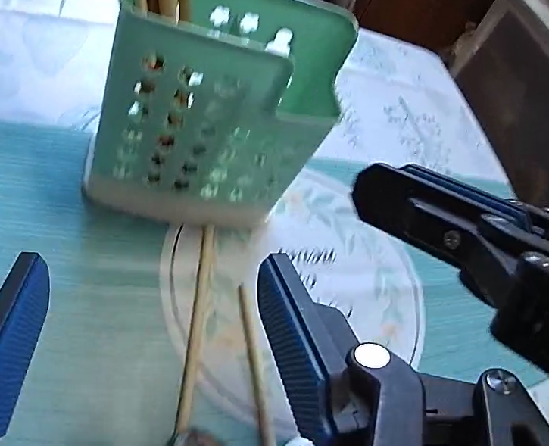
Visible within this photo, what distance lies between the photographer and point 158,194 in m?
0.286

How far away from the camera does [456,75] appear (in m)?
1.030

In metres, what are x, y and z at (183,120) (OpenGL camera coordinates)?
(-0.047, 0.054, -0.236)

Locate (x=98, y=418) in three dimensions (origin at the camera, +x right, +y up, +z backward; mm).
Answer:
(-86, -108, -223)

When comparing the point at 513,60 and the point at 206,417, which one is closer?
the point at 206,417

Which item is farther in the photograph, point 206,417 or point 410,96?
point 410,96

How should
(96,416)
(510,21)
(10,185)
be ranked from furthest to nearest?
1. (510,21)
2. (10,185)
3. (96,416)

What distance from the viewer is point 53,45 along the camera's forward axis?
0.346 metres

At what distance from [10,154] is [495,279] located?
0.294 metres

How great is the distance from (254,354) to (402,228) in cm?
13.1

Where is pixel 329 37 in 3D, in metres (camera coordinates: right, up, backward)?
(0.037, 0.108, -0.264)

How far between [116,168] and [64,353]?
0.378 feet

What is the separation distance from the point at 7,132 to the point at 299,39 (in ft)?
0.691

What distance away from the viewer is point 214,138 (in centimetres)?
24.8

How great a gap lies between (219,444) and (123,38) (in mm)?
217

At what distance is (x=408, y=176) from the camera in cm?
19.6

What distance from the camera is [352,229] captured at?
0.376 meters

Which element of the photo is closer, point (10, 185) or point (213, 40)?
point (213, 40)

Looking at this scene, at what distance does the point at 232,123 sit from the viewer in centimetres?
24.1

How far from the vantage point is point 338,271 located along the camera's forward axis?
34.6 cm

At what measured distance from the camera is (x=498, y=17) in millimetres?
882

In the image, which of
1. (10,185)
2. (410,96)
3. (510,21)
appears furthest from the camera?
(510,21)
